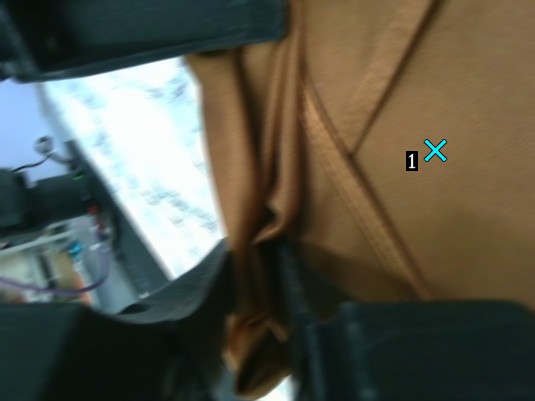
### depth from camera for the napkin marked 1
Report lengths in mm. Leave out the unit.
92

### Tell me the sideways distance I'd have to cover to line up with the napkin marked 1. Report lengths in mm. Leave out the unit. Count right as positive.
+53

